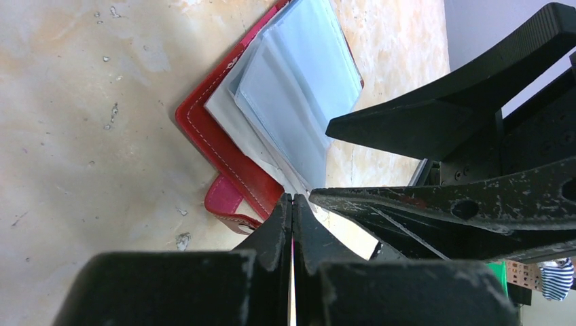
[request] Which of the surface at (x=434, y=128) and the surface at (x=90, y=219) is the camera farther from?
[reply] The surface at (x=434, y=128).
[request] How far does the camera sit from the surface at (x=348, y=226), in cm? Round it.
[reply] 27 centimeters.
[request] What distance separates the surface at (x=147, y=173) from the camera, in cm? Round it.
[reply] 13 centimeters.
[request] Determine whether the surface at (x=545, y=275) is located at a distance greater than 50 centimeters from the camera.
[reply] Yes.
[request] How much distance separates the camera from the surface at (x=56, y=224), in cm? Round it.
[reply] 10 centimeters.
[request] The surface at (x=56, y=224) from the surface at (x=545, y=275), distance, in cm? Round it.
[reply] 96 centimeters.
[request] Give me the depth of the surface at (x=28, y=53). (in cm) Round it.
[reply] 9 centimeters.
